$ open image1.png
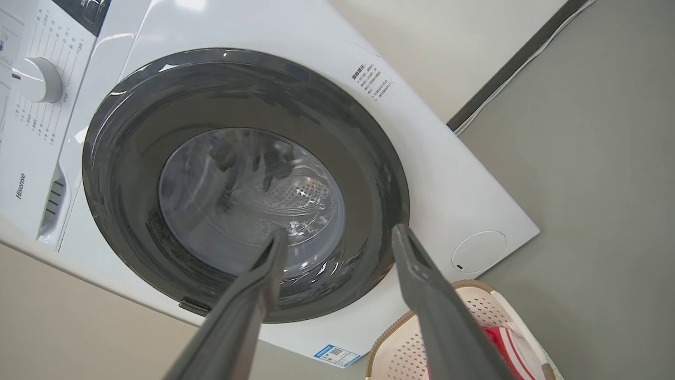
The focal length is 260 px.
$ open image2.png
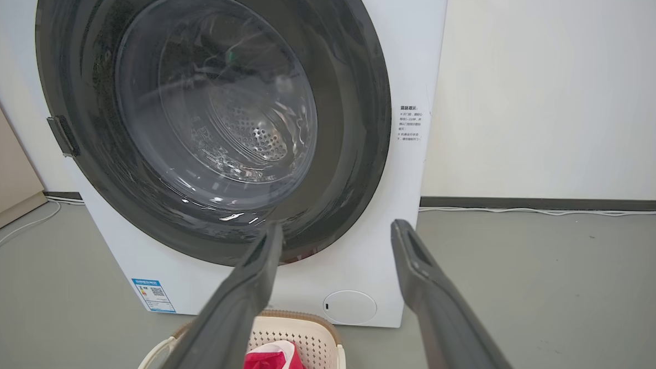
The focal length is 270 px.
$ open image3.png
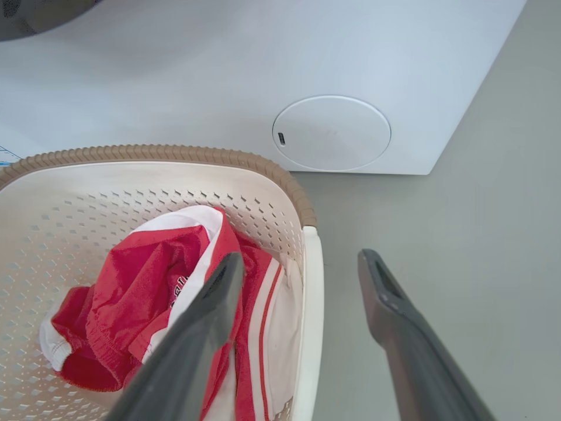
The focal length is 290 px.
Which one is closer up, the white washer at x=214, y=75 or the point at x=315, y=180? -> white washer at x=214, y=75
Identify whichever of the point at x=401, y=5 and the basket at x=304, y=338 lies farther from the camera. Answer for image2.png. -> basket at x=304, y=338
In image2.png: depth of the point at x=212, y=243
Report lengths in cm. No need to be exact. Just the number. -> 46
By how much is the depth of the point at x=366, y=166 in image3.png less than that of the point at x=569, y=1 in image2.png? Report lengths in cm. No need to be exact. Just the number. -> 27
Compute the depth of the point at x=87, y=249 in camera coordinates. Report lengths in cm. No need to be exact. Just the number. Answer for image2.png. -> 91
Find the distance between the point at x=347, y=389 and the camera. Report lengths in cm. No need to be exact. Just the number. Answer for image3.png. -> 25
